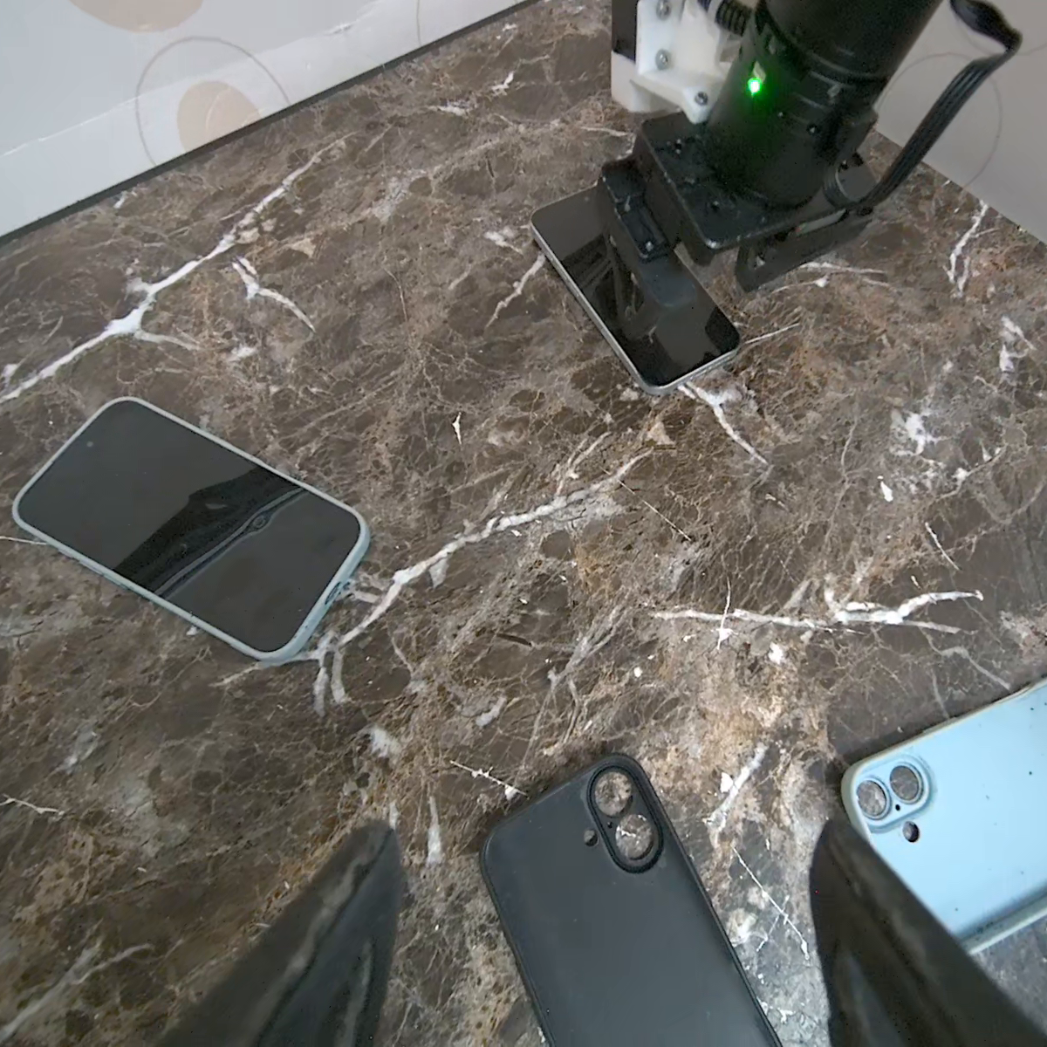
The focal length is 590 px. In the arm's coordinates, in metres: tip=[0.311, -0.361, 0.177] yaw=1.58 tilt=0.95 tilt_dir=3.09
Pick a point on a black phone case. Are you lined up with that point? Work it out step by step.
Black phone case: pixel (608, 934)
Where the gripper would land if it went straight down: (568, 855)
Offset right in the image ≈ 0.017 m
Offset up in the image ≈ -0.026 m
Image right, in the arm's axes = (cos(yaw), sin(yaw)) = (cos(1.58), sin(1.58)) = (-0.009, 1.000)
Image up, in the arm's axes = (-sin(yaw), cos(yaw)) = (-1.000, -0.009)
Move = offset right * image right + offset up * image up = 0.017 * (-0.009, 1.000) + (-0.026) * (-1.000, -0.009) = (0.026, 0.017) m
Goal = tip + move = (0.311, -0.361) + (0.026, 0.017) = (0.337, -0.344) m
Length of the move = sqrt(0.026^2 + 0.017^2) = 0.031 m
Lined up (within 0.02 m)? 0.031 >= 0.02, so no
